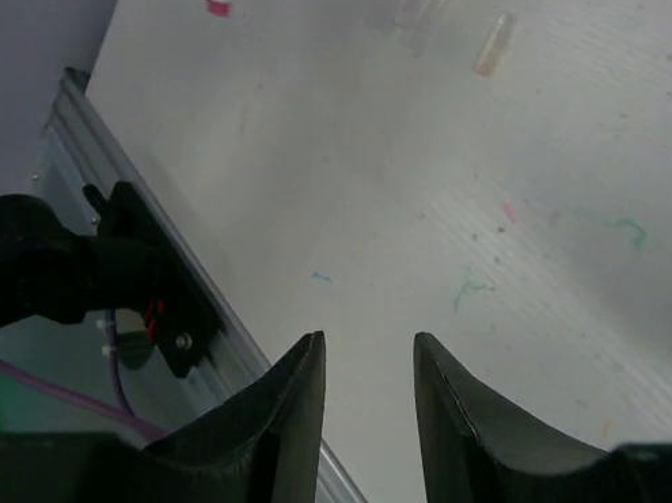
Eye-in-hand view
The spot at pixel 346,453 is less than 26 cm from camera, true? No.
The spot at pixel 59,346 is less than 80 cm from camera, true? Yes.
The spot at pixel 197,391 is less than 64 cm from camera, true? Yes.
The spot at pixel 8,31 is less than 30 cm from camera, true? No.
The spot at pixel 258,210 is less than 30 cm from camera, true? No.
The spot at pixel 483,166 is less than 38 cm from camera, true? Yes.
